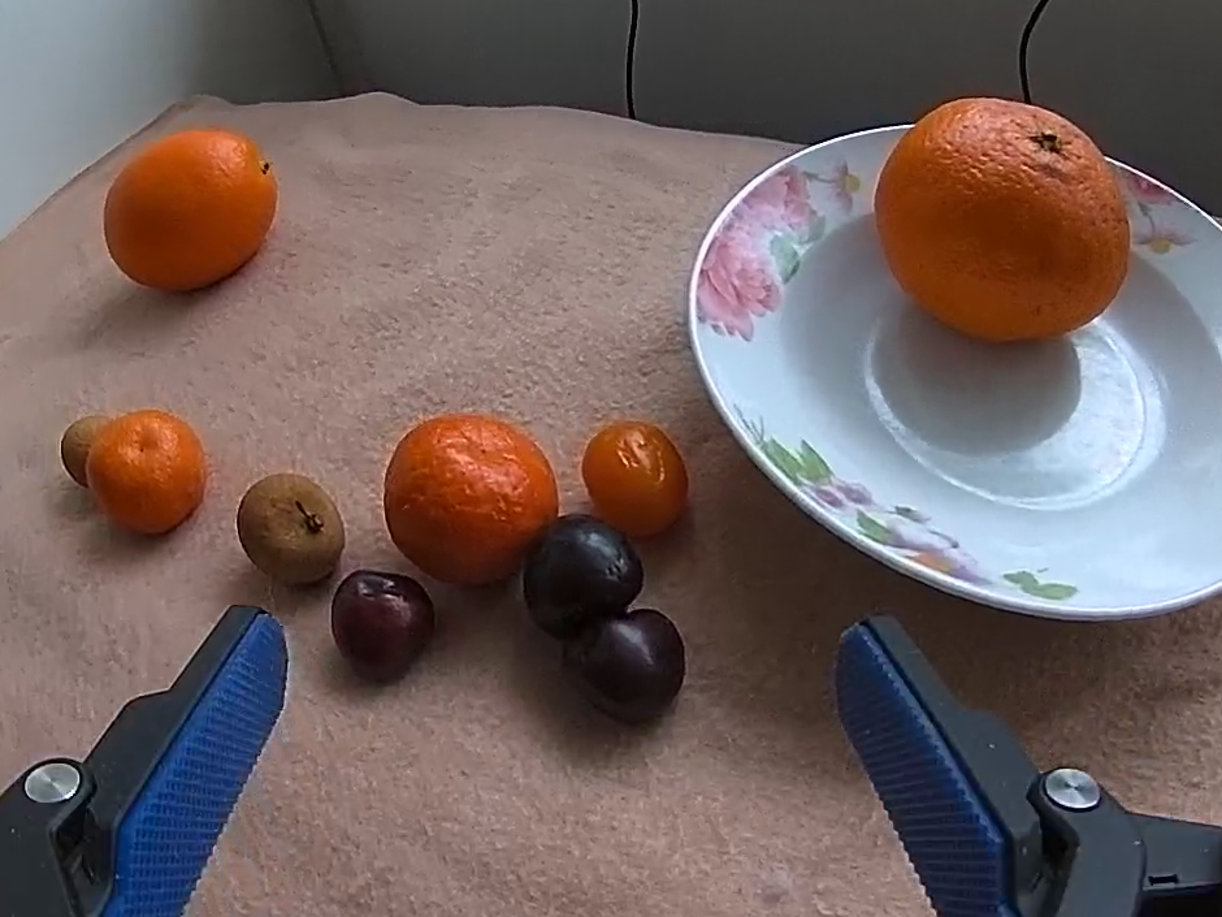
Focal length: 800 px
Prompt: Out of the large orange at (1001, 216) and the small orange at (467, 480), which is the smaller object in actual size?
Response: small orange

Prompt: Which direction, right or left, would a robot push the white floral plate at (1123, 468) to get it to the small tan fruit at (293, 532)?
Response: left

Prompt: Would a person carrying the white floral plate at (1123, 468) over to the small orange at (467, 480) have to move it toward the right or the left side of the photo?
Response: left

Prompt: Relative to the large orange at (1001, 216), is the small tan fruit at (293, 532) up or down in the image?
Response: down

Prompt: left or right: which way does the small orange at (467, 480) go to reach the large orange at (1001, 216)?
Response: right

